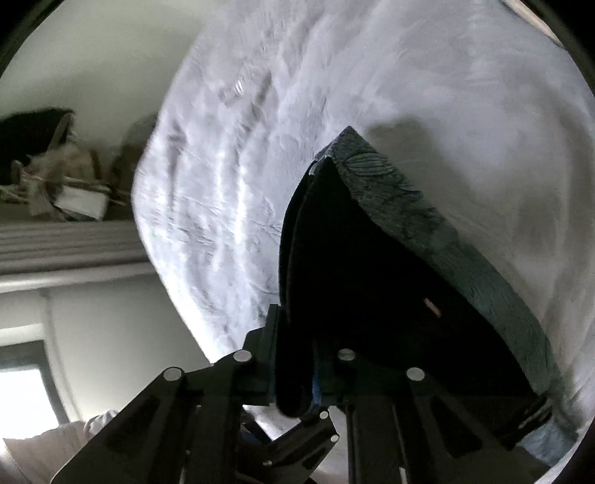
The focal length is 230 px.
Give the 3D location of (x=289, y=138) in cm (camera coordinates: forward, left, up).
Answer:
(23.7, 0.3, 13.0)

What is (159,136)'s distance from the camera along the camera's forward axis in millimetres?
383

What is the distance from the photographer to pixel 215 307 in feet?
1.126

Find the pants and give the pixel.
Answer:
(364, 282)

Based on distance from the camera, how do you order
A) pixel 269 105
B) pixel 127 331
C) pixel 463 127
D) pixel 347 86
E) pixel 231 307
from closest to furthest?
pixel 463 127 < pixel 347 86 < pixel 269 105 < pixel 231 307 < pixel 127 331

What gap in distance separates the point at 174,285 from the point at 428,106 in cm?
47.3

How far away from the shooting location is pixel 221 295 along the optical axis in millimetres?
333

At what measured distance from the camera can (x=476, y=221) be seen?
14.0 cm

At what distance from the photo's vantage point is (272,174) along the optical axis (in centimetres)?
25.9

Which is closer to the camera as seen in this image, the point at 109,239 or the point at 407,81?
the point at 407,81

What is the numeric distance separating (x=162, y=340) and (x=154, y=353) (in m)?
0.074

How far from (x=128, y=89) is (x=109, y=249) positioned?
795 mm

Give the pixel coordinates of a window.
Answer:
[22, 387]

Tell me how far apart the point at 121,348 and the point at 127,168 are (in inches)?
35.34

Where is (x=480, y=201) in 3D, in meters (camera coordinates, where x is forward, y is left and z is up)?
(0.135, -0.151, 0.042)

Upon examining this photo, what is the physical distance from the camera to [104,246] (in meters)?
0.716

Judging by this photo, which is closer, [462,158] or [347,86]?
[462,158]

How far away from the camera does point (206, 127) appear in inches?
12.06

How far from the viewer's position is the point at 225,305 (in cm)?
33.1
